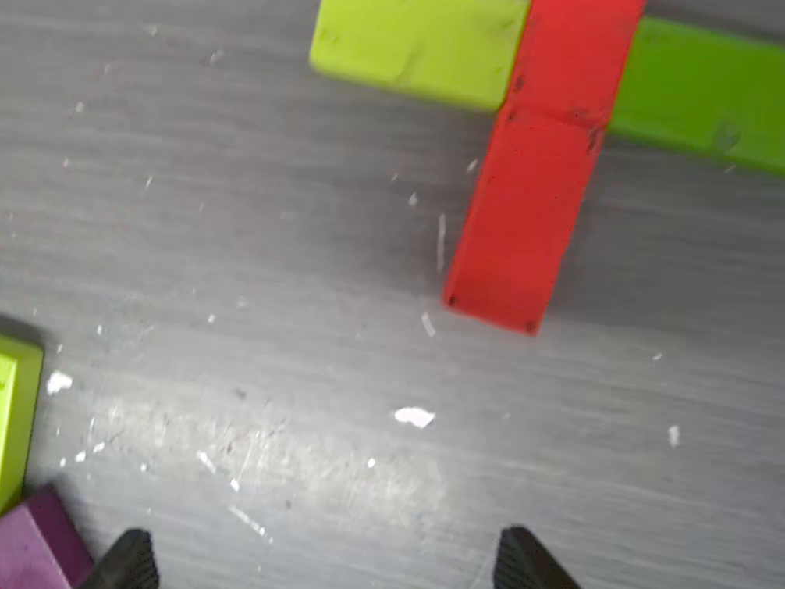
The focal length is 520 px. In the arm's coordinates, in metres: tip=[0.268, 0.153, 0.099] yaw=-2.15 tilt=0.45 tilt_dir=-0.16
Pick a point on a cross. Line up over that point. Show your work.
Cross: at (584, 24)
Going straight down, the gripper lands at: (387, 397)
Gap right in the picture ≈ 0.058 m
Gap up in the picture ≈ 0.109 m
Picture right, in the arm's axes = (cos(yaw), sin(yaw)) = (cos(-2.15), sin(-2.15)) = (-0.547, -0.837)
Picture up, in the arm's axes = (-sin(yaw), cos(yaw)) = (0.837, -0.547)
Move = gap right × picture right + gap up × picture up = 0.058 × (-0.547, -0.837) + 0.109 × (0.837, -0.547) = (0.060, -0.108) m
Goal = tip + move = (0.268, 0.153) + (0.060, -0.108) = (0.328, 0.045) m
Length of the move = √(0.060² + (-0.108)²) = 0.124 m
Already lined up (within 0.02 m)? 0.124 ≥ 0.02, so no
